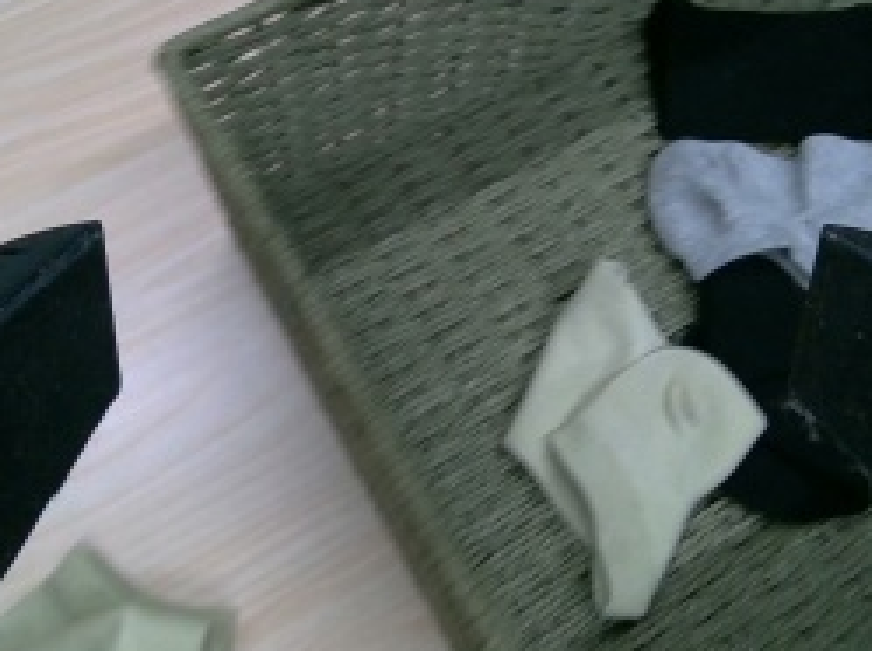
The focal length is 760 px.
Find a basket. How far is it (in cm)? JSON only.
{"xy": [418, 106], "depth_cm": 32.2}
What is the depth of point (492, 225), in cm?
32.6
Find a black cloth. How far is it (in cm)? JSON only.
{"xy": [845, 71], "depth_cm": 35.2}
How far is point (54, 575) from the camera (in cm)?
27.1
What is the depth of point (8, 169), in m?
0.334
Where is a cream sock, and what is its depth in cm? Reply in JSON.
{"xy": [660, 435], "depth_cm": 27.7}
